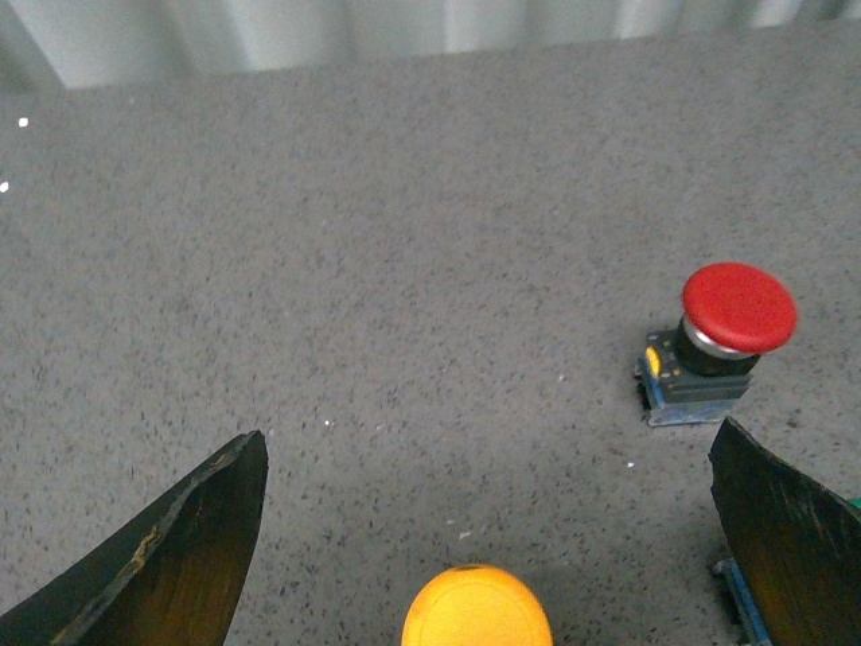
the yellow cap located at x=474, y=604 distance from fingertips: 5.9 cm.
